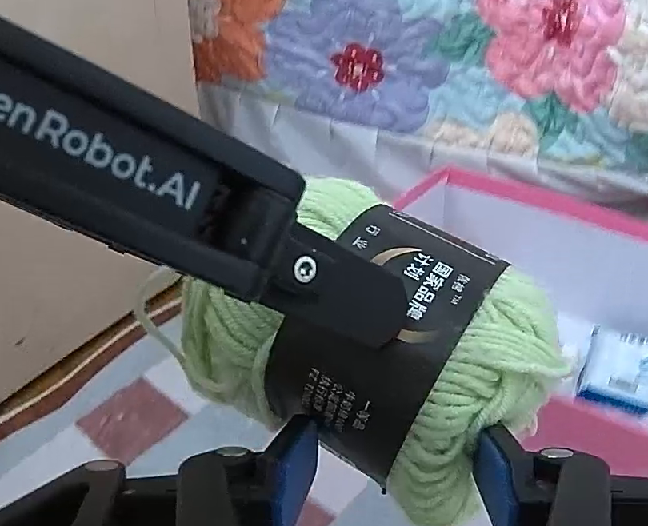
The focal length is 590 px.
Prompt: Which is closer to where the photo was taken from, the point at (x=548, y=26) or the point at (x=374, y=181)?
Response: Pretty sure it's the point at (x=548, y=26).

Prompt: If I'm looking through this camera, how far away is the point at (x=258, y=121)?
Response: 57.2 cm or so.

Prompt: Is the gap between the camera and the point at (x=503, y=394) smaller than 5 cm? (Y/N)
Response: N

